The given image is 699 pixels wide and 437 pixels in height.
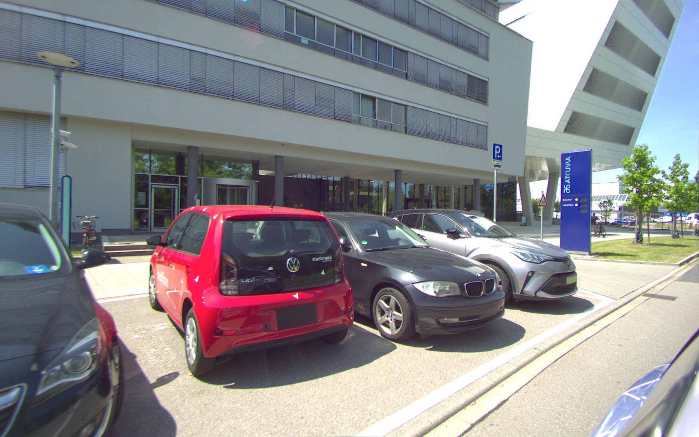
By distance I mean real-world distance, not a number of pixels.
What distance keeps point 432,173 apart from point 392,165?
4.60 meters

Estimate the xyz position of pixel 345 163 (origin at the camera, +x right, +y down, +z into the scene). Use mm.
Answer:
(28, -2871, 21161)

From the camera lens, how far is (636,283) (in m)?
8.21

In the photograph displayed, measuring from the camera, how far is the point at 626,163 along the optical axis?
18942 millimetres

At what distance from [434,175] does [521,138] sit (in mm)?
8837

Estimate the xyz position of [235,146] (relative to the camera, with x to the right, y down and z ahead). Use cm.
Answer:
(-515, -307, 1699)

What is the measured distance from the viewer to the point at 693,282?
8.59 metres

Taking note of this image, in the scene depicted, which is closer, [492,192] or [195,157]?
[195,157]

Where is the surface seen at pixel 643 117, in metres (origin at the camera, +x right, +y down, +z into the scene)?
(34.88, -10.92, 42.22)

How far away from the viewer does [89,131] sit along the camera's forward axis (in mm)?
14098

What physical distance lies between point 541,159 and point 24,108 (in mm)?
42240

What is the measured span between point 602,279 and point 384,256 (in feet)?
22.3

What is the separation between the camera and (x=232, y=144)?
17.0 metres

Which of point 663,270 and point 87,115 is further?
point 87,115

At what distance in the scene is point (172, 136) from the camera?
1561 centimetres

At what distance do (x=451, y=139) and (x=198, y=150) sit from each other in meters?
16.3

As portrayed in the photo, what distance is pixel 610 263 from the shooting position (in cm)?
1138

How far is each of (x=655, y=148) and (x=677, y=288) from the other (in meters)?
14.9

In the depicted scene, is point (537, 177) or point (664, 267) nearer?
point (664, 267)

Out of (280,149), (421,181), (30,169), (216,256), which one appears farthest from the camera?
(421,181)

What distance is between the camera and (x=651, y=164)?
18.5 metres

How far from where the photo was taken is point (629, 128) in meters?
41.6

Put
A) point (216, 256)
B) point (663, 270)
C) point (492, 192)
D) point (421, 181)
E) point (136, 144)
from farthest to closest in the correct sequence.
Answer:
point (492, 192)
point (421, 181)
point (136, 144)
point (663, 270)
point (216, 256)
